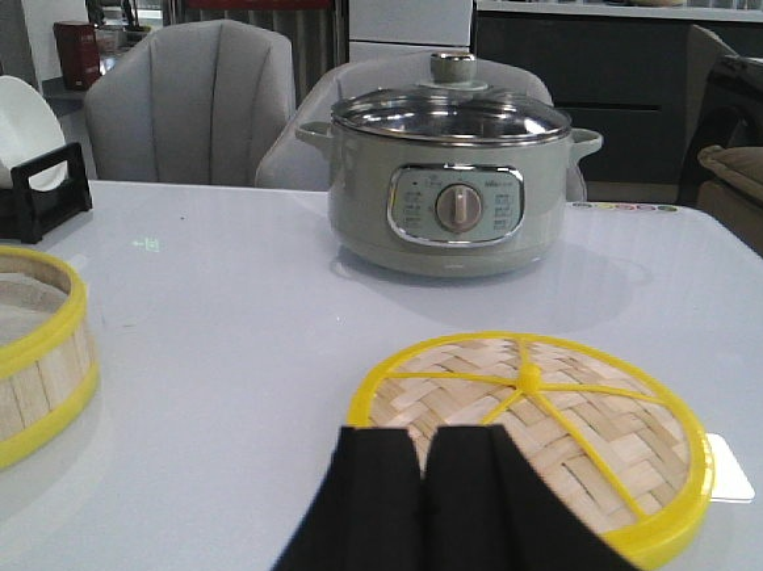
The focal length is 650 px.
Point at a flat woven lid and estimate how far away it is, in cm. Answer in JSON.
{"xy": [552, 420], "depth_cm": 36.7}
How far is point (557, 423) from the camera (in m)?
0.366
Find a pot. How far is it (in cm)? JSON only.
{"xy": [449, 184], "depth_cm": 55.0}
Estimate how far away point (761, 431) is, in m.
0.431
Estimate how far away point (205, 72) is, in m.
1.493
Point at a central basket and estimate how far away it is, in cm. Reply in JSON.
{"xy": [40, 347], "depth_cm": 37.5}
